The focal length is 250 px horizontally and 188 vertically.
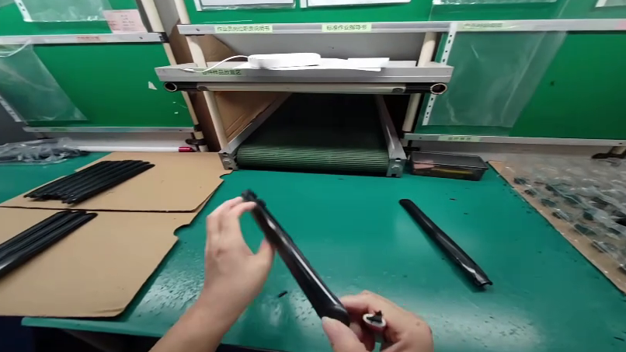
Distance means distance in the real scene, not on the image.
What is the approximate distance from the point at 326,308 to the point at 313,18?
2.230 feet

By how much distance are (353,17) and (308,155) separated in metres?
0.428

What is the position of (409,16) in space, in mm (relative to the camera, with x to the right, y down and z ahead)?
(208, -456, 497)

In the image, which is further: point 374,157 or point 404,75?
point 374,157

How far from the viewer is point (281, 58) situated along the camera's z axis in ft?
1.568

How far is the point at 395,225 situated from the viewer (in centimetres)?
51.6

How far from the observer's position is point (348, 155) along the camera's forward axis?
2.107 ft

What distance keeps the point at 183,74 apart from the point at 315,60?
0.289 metres

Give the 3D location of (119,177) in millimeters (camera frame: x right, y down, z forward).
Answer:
(-557, 4, 714)

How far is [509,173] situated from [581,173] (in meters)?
0.134

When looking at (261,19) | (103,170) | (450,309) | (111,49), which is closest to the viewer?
(450,309)

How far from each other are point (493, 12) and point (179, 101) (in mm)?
841

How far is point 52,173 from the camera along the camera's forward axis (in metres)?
0.864

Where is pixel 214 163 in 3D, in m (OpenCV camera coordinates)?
(-0.309, -0.055, 0.775)

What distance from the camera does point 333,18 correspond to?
20.18 inches

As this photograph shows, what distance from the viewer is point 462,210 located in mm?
556

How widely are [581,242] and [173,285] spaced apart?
0.721 meters

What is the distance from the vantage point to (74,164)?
882 millimetres

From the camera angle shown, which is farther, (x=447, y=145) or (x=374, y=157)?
(x=447, y=145)

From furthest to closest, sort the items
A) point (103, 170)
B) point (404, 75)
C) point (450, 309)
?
point (103, 170) > point (404, 75) > point (450, 309)

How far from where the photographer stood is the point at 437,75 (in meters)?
0.467

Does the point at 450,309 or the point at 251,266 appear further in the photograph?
the point at 450,309

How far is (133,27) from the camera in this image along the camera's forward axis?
0.582 meters
